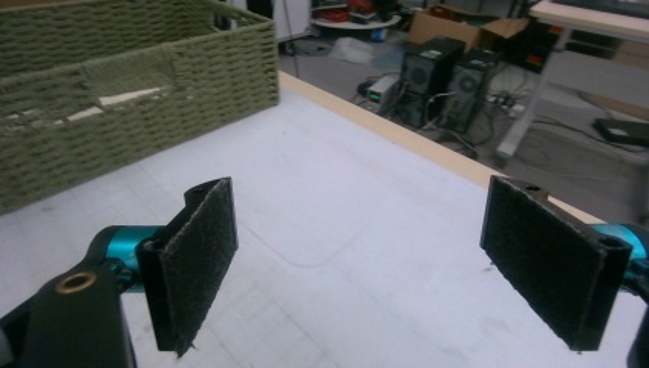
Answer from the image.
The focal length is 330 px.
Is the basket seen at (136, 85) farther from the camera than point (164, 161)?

Yep

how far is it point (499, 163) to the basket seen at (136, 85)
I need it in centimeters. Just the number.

152.3

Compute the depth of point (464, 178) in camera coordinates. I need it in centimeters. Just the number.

39.9

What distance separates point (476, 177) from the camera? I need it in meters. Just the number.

0.419

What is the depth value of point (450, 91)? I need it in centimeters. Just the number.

164.5

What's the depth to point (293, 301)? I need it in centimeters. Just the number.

26.7

